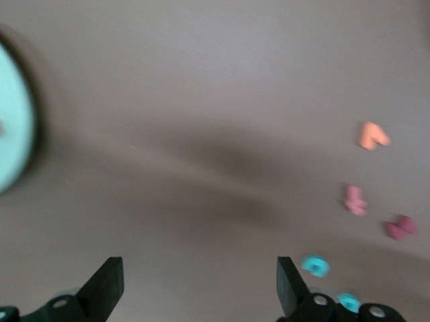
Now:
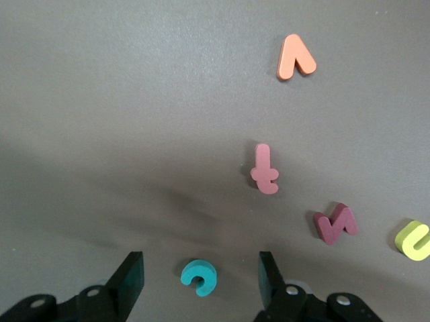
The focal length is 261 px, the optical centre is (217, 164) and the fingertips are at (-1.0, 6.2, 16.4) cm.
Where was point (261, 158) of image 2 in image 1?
[352, 194]
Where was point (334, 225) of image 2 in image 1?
[402, 230]
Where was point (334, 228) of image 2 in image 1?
[402, 231]
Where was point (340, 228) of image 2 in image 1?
[406, 231]
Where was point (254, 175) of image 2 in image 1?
[347, 204]
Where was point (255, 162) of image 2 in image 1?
[348, 196]
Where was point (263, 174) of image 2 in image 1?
[353, 203]
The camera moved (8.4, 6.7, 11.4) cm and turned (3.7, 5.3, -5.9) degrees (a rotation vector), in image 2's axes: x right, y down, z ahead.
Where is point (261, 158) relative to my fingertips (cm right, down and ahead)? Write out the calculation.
Match in image 1: (352, 194)
Lens distortion: small
With the camera's turn undone = (352, 194) rotated by (-3.7, -5.3, 5.9) degrees = (320, 222)
Shift in y = 222 - 158 = 64 px
Pixels from centre = 222 - 164 = 58 px
Depth = (focal length * move down - pixels from centre * move ahead) / shift = (261 * 6.7 - 58 * 11.4) / 64 = (1748.7 - 661.2) / 64 = 1087.5 / 64 = 17.0 cm
Right of the camera = (x - centre x) * depth / focal length = (261 - 217) * 17.0 / 261 = 2.9 cm
Down from the camera = (y - centre y) * depth / focal length = (158 - 164) * 17.0 / 261 = -0.4 cm
Offset = (right, down, depth) - fingertips = (2.9, -0.4, 17.0) - (-1.0, 6.2, 16.4) = (3.9, -6.6, 0.6) cm
Between the fingers? no
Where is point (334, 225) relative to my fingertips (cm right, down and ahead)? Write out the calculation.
Match in image 1: (402, 230)
Lens distortion: small
With the camera's turn undone = (402, 230) rotated by (-3.7, -5.3, 5.9) degrees = (363, 261)
Shift in y = 261 - 225 = 36 px
Pixels from centre = 261 - 164 = 97 px
Depth = (focal length * move down - pixels from centre * move ahead) / shift = (261 * 6.7 - 97 * 11.4) / 36 = (1748.7 - 1105.8) / 36 = 642.9 / 36 = 17.9 cm
Right of the camera = (x - centre x) * depth / focal length = (334 - 217) * 17.9 / 261 = 8.0 cm
Down from the camera = (y - centre y) * depth / focal length = (225 - 164) * 17.9 / 261 = 4.2 cm
Offset = (right, down, depth) - fingertips = (8.0, 4.2, 17.9) - (-1.0, 6.2, 16.4) = (9.0, -2.0, 1.5) cm
Between the fingers? no
